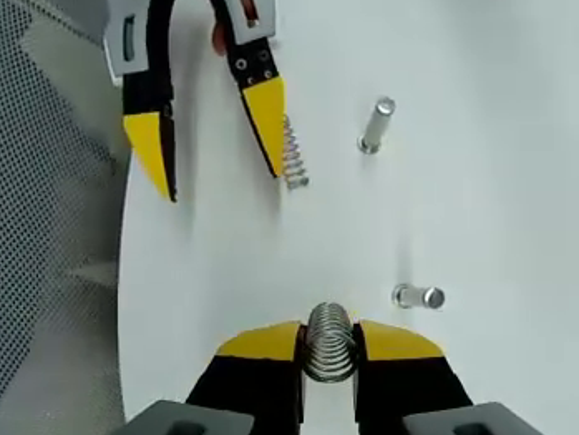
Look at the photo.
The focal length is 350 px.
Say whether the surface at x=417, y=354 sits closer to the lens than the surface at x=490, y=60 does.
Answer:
Yes
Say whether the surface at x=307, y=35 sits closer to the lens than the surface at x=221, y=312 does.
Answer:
No
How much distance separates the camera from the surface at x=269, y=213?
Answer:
23.5 centimeters
